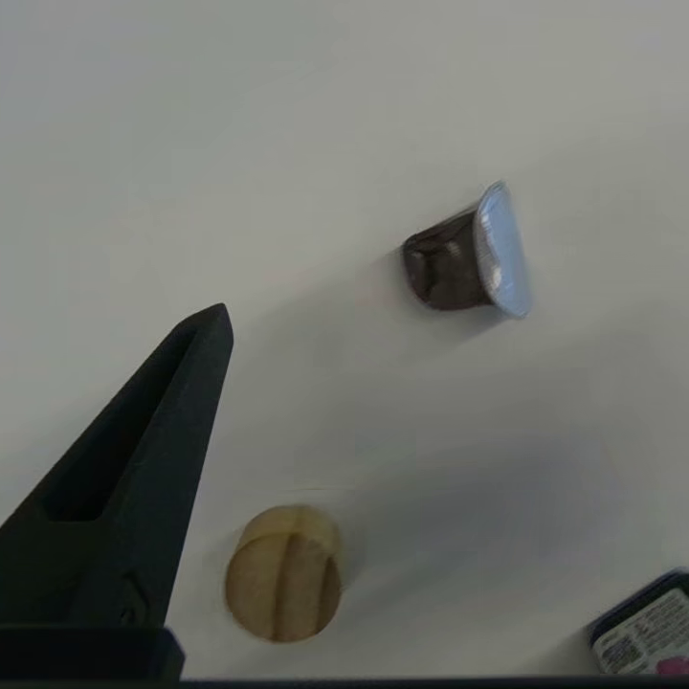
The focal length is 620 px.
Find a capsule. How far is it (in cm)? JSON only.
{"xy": [465, 256], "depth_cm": 15.7}
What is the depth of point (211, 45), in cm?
16.8
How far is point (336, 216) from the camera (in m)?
0.175
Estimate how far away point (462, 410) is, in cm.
18.3
